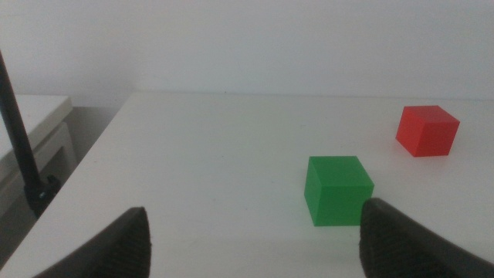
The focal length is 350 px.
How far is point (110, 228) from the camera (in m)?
0.10
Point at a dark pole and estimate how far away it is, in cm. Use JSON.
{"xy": [18, 139], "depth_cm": 41.7}
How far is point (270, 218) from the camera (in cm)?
37.0
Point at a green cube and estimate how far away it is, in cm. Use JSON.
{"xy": [338, 189], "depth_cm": 33.4}
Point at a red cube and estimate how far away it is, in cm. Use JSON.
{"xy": [427, 129], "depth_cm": 46.0}
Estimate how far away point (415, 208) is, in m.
0.39
